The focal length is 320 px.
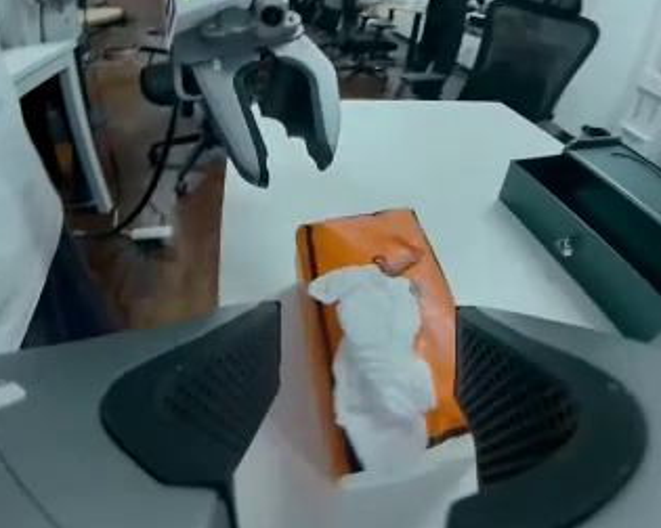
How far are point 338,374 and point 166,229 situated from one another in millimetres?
1339

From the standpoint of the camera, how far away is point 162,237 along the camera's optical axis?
49.94 inches

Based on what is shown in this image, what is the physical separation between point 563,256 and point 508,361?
28.9 cm

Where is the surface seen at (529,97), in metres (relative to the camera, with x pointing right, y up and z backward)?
(0.735, 0.568, -0.906)

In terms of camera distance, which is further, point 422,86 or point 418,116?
point 422,86

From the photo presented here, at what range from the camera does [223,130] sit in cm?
18.9

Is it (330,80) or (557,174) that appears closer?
(330,80)

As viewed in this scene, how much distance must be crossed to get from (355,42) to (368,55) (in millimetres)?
322

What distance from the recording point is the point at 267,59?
0.679ft

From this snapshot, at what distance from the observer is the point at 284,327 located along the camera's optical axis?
0.249 meters

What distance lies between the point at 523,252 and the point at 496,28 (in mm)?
1162

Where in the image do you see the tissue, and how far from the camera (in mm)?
[380, 361], 140 mm

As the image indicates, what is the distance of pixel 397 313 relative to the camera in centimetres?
15.3

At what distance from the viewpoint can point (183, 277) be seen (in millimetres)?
1183

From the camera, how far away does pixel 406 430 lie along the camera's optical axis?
0.125 meters

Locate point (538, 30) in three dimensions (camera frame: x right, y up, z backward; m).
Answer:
(0.767, 0.802, -0.787)

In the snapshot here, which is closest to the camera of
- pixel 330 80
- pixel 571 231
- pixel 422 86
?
pixel 330 80

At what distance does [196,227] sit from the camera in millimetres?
1345
